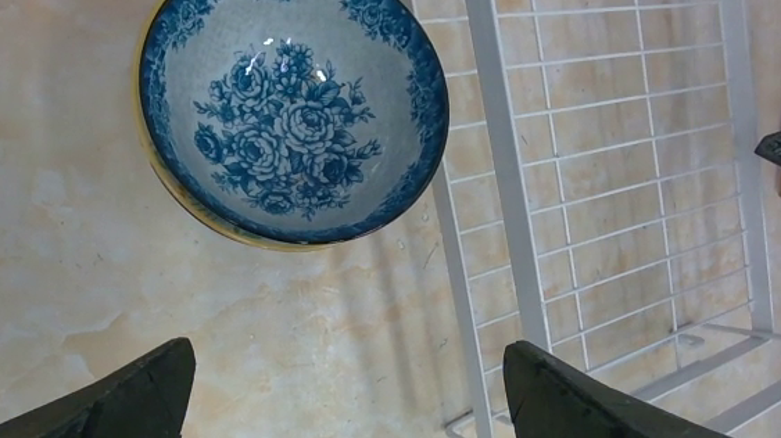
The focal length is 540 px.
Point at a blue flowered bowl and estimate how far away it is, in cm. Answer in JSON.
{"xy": [293, 85], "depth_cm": 24.6}
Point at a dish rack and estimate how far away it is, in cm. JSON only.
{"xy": [679, 330], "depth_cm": 43.3}
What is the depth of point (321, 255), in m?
0.301
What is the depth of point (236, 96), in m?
0.238
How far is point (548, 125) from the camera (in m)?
0.363
